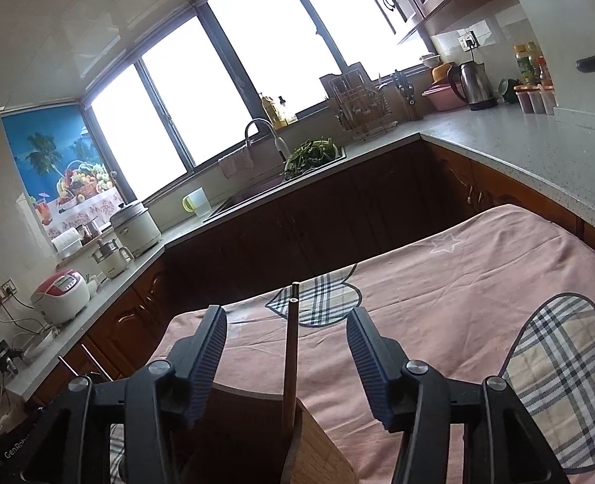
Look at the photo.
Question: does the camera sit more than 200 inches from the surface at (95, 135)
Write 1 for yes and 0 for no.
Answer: 0

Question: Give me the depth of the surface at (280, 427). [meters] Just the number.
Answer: 0.154

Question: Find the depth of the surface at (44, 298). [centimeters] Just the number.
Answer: 89.7

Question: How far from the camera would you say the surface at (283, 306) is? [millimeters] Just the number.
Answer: 522

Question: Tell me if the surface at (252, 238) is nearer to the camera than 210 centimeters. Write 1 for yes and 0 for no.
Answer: 1

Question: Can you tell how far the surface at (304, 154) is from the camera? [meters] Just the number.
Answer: 1.458

